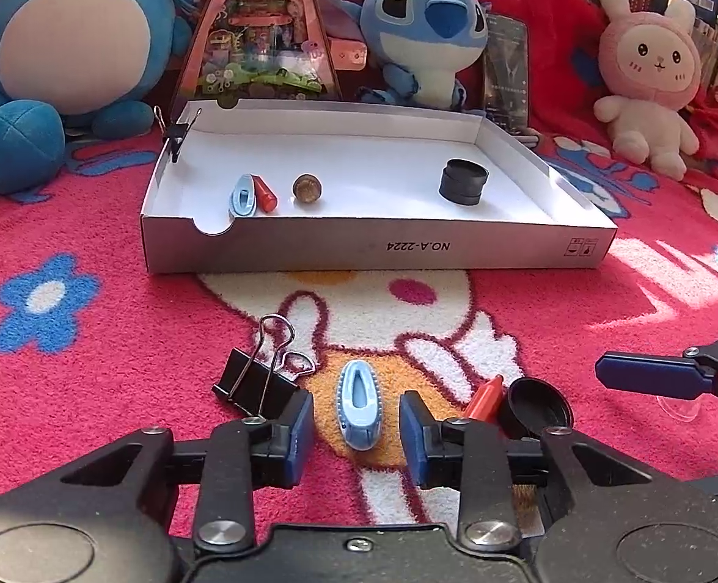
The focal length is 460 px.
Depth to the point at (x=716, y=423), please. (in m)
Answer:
Approx. 0.191 metres
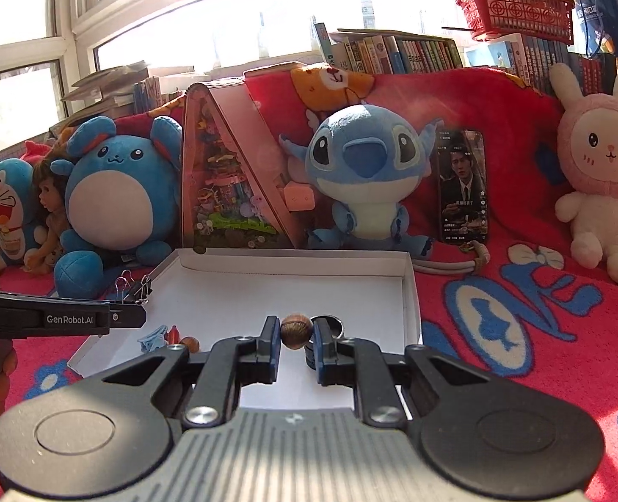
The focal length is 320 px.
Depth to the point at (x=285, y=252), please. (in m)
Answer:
Approx. 0.371 metres
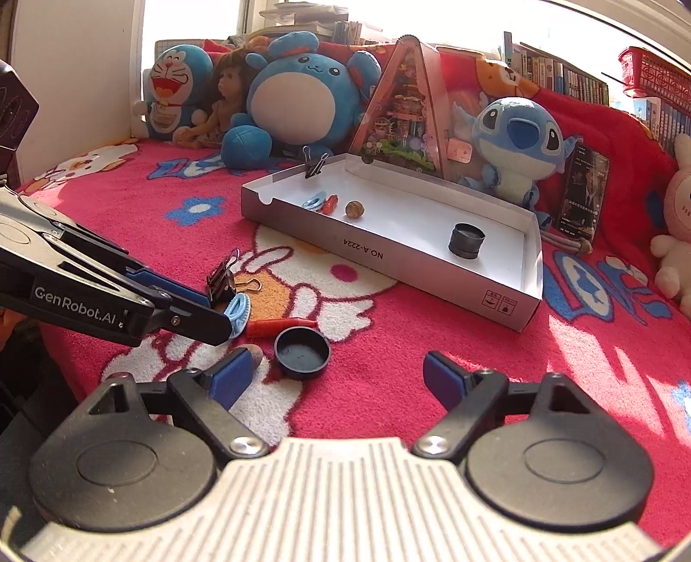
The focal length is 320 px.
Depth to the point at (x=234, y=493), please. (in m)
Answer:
Approx. 0.042 metres
